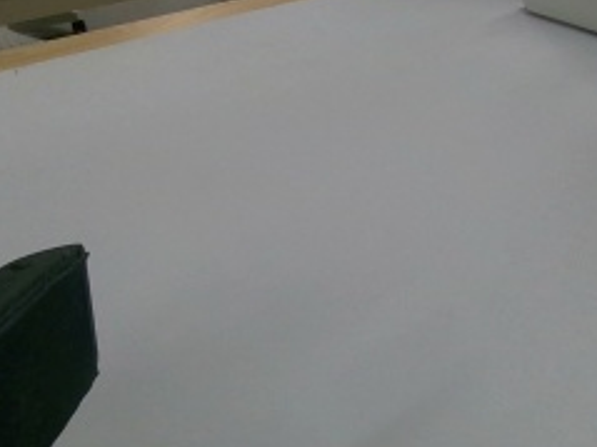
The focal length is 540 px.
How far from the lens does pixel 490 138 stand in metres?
0.290

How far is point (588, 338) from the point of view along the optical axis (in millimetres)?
186

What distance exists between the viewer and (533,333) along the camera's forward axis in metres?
0.188

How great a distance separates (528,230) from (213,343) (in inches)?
5.52

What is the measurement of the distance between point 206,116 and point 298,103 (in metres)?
0.055

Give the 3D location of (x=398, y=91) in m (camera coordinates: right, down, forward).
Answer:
(0.062, -0.081, 0.335)

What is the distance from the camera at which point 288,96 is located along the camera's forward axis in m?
0.331

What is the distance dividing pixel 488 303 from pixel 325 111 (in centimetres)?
15.9

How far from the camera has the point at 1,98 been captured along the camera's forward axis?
1.091 ft

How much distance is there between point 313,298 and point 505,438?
7.9 cm

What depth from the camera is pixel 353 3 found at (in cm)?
46.5

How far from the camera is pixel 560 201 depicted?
247 mm

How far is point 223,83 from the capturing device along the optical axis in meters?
0.346

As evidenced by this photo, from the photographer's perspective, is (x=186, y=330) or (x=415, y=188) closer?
(x=186, y=330)

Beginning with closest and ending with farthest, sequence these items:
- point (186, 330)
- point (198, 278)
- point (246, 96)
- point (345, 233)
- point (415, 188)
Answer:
point (186, 330)
point (198, 278)
point (345, 233)
point (415, 188)
point (246, 96)

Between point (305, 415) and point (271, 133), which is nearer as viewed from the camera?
point (305, 415)

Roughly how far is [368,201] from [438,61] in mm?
169

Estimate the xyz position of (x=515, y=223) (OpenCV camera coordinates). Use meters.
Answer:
(0.094, 0.000, 0.235)

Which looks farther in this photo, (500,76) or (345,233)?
(500,76)

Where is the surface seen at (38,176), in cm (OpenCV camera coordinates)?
(-12.8, -2.3, 26.7)

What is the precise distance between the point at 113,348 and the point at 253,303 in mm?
51

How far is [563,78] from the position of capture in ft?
1.135

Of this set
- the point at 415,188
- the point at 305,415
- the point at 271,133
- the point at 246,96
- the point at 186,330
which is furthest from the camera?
the point at 246,96
